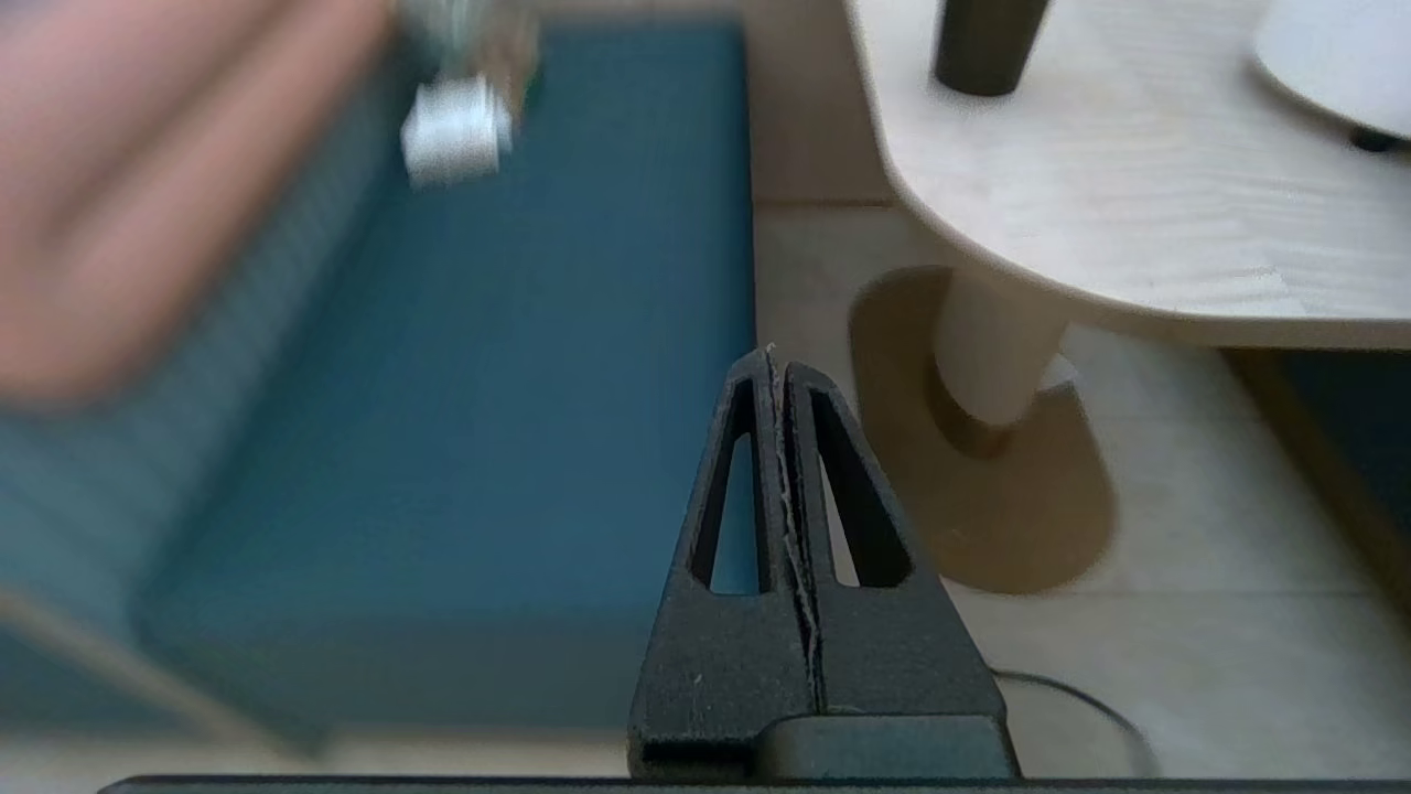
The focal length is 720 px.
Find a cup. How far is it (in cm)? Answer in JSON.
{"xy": [984, 45], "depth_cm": 47.4}
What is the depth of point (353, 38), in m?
0.881
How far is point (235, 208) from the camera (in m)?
0.687
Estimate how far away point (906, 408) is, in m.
1.213
